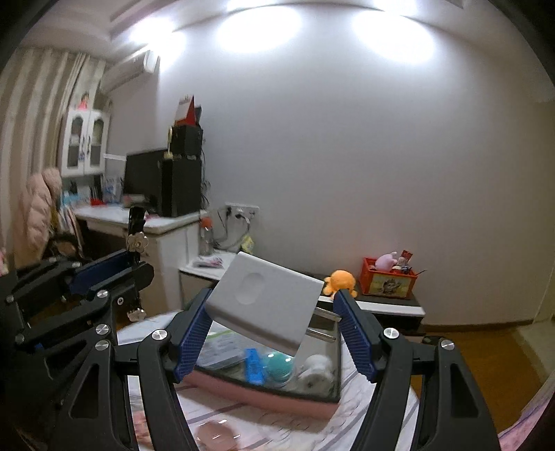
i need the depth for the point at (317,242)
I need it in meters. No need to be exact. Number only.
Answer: 1.36
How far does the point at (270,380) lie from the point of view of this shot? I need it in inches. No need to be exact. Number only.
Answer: 11
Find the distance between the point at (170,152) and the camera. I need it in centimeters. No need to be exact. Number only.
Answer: 114
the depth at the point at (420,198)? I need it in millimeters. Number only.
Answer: 1123
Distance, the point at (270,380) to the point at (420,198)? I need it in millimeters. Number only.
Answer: 1366
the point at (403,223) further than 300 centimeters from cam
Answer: No.
